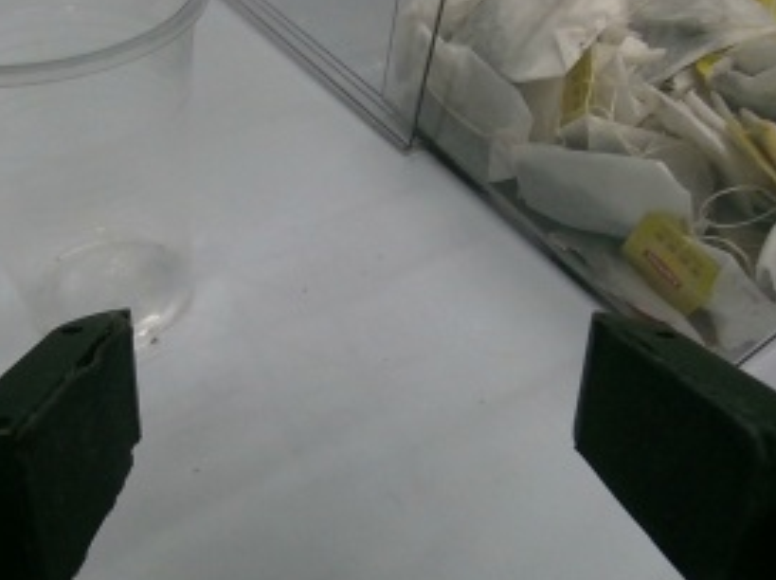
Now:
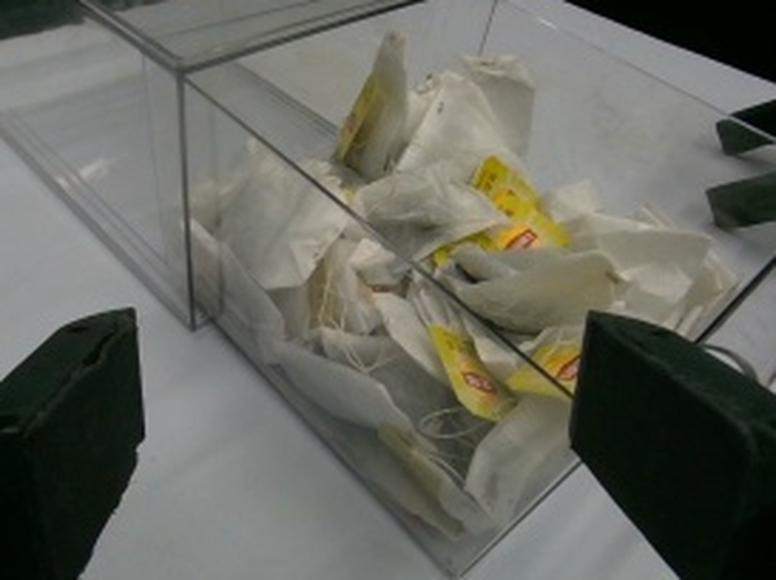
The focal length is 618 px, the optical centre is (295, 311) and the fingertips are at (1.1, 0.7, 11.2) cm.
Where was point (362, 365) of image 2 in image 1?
[635, 149]
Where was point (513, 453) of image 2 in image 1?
out of view
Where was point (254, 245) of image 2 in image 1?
[505, 43]
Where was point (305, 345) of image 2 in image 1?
[558, 142]
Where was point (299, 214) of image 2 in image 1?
[561, 7]
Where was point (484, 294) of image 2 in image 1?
out of view
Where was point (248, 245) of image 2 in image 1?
[498, 44]
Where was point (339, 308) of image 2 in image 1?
[609, 95]
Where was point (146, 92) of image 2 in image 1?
out of view
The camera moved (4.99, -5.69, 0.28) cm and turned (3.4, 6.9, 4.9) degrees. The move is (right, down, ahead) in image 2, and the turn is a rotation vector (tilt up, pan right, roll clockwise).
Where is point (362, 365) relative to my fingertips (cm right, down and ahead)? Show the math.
Match in image 1: (635, 149)
Lens distortion: small
With the camera's turn undone = (635, 149) rotated by (-3.4, -6.9, -4.9) degrees = (528, 172)
Disparity in y = 172 − 365 = -193 px
Pixels from centre = 172 − 311 = -139 px
Depth = (focal length × move down − pixels from centre × move ahead) / disparity = (618 × (-5.69) − (-139) × 0.28) / (-193) = (-3516.42 − (-38.92)) / (-193) = -3477.5 / (-193) = 18.0 cm
Right of the camera = (x − centre x) × depth / focal length = (362 − 295) × 18.0 / 618 = 2.0 cm
Down from the camera = (y − centre y) × depth / focal length = (365 − 311) × 18.0 / 618 = 1.6 cm
From the fingertips = (right, down, depth) − fingertips = (2.0, 1.6, 18.0) − (1.1, 0.7, 11.2) = (0.9, 0.9, 6.8) cm
Between the fingers? no
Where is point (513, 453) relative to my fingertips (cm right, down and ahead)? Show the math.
Match in image 1: out of view, so can't triangulate
Estimated depth ≈ 15.9 cm
Right of the camera = (x − centre x) × depth / focal length = (513 − 295) × 15.9 / 618 = 5.6 cm
Down from the camera = (y − centre y) × depth / focal length = (453 − 311) × 15.9 / 618 = 3.7 cm
From the fingertips = (right, down, depth) − fingertips = (5.6, 3.7, 15.9) − (1.1, 0.7, 11.2) = (4.5, 3.0, 4.7) cm
Between the fingers? no
